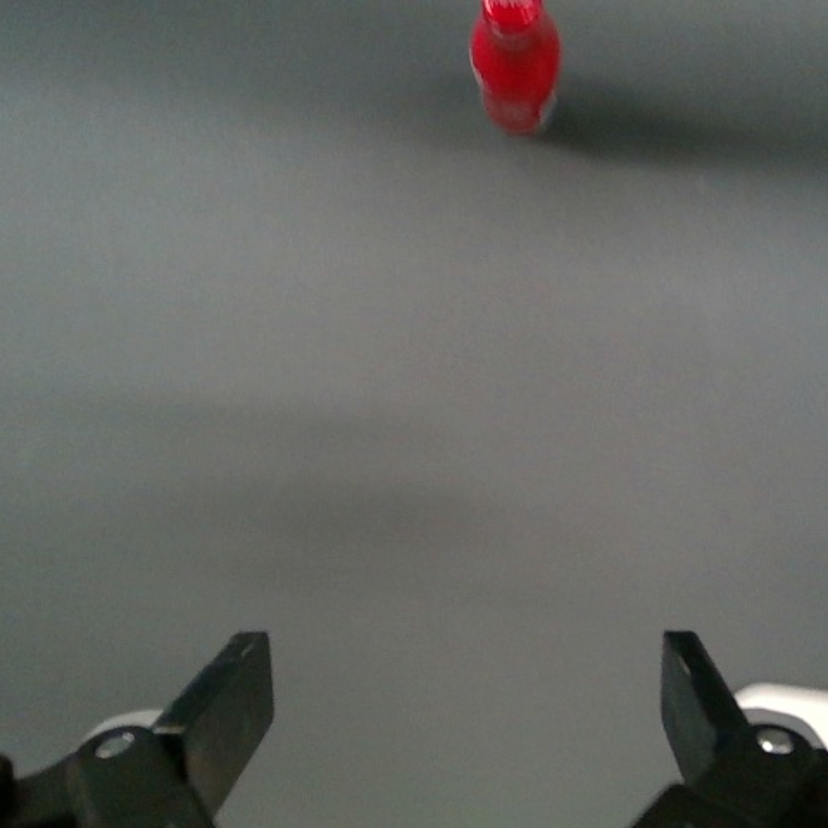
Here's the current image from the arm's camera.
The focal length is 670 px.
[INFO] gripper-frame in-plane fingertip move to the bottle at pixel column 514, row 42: 0.016 m to the right, then 0.217 m up
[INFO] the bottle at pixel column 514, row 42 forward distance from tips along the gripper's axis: 0.207 m
